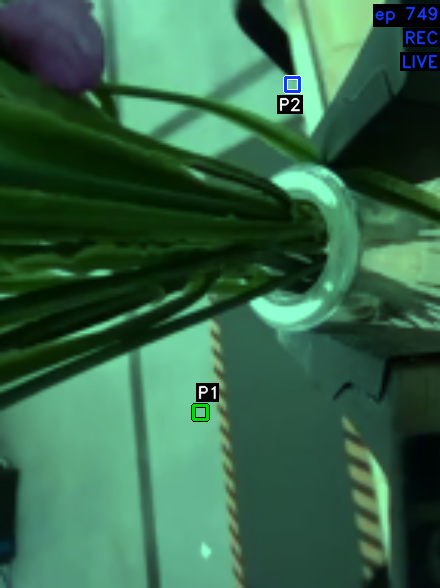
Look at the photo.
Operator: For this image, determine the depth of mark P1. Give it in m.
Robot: about 1.62 metres
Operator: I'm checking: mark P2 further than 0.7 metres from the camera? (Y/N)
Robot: Y
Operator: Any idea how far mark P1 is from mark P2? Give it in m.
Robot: about 1.18 metres
